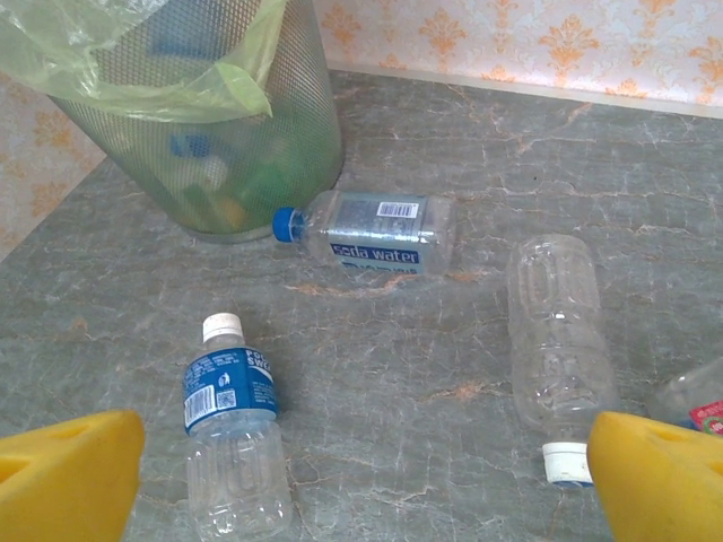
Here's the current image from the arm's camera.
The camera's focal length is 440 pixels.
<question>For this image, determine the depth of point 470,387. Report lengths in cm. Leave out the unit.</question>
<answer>33</answer>
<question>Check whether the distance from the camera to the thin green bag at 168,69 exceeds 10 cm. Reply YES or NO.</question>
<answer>YES</answer>
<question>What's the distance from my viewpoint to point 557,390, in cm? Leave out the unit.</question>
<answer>26</answer>
